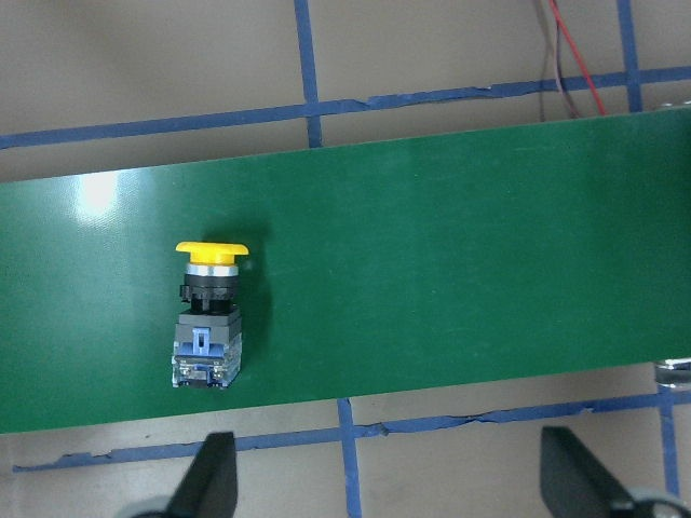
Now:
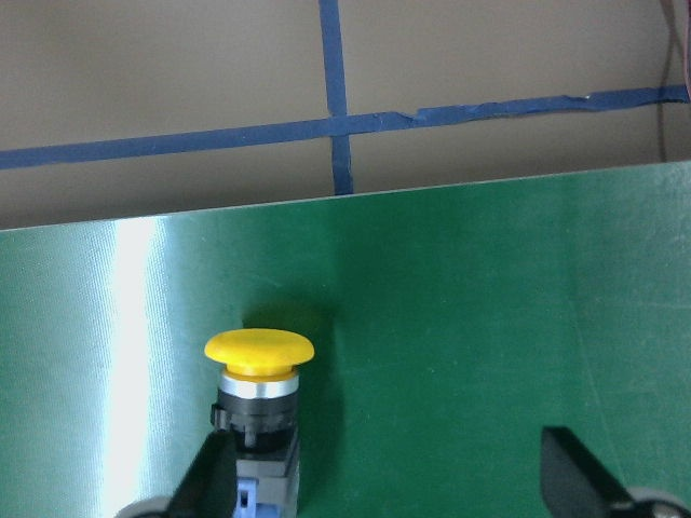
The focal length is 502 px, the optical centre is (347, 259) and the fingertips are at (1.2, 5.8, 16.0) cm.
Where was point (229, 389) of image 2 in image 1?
[191, 271]
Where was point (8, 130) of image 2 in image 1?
[65, 113]
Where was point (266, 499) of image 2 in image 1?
[216, 340]
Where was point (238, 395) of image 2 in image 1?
[197, 274]
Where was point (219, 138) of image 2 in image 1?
[225, 119]
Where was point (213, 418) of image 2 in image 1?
[181, 292]
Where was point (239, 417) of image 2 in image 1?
[198, 288]
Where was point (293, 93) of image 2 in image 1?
[278, 85]
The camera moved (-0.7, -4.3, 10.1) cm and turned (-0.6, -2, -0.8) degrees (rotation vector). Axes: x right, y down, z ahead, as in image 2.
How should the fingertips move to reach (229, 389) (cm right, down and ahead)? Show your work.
Same point in image 1: (191, 271)
Lens distortion: small
Without the rotation = (191, 271) rotated by (0.6, 2, 0.8) degrees = (210, 264)
Disparity in y = 264 - 389 = -125 px
Pixels from centre = 264 - 259 = 5 px
Depth = (focal length * move down - pixels from centre * move ahead) / disparity = (502 * (-4.3) - 5 * 10.1) / (-125) = (-2158.6 - 50.5) / (-125) = -2209.1 / (-125) = 17.7 cm
Right of the camera = (x - centre x) * depth / focal length = (229 - 347) * 17.7 / 502 = -4.2 cm
Down from the camera = (y - centre y) * depth / focal length = (389 - 259) * 17.7 / 502 = 4.6 cm
Offset = (right, down, depth) - fingertips = (-4.2, 4.6, 17.7) - (1.2, 5.8, 16.0) = (-5.4, -1.2, 1.7) cm
If I closed now, would that point be between the fingertips? no
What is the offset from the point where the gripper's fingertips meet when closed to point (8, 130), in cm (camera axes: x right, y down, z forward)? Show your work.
Same point in image 1: (65, 113)
Lens distortion: small
Without the rotation = (65, 113) rotated by (0.6, 2, 0.8) degrees = (89, 106)
Disparity in x = 89 - 8 = 81 px
Pixels from centre = 89 - 347 = -258 px
Depth = (focal length * move right - pixels from centre * move ahead) / disparity = (502 * (-0.7) - (-258) * 10.1) / 81 = (-351.4 - (-2605.8)) / 81 = 2254.4 / 81 = 27.8 cm
Right of the camera: about -18.9 cm
Down from the camera: about -7.2 cm
Offset = (right, down, depth) - fingertips = (-18.9, -7.2, 27.8) - (1.2, 5.8, 16.0) = (-20.1, -13.0, 11.8) cm
If I closed now, would that point be between the fingertips? no
